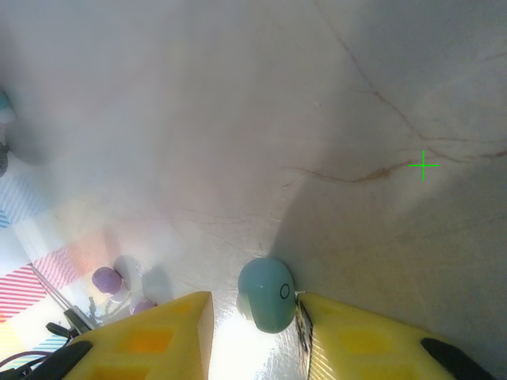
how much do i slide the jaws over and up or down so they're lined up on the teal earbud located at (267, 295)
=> 0.1 in right, then 0.4 in up
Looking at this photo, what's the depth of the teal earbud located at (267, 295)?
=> 3.3 in
